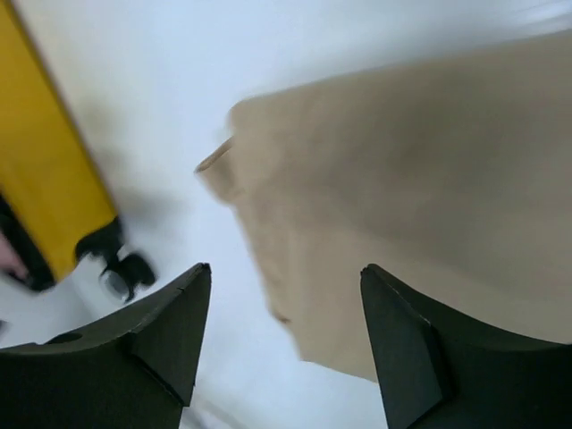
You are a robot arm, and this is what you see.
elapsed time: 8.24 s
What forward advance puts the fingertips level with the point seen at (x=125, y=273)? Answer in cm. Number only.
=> 16.0
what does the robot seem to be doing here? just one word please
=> folding
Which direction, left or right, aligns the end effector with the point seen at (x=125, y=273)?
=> left
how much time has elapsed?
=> 8.24 seconds have elapsed.
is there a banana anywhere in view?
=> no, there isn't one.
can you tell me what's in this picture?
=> two black gripper fingers are over a white surface with a tan cloth lying on it, and there's a blurry yellow and black object at the left.
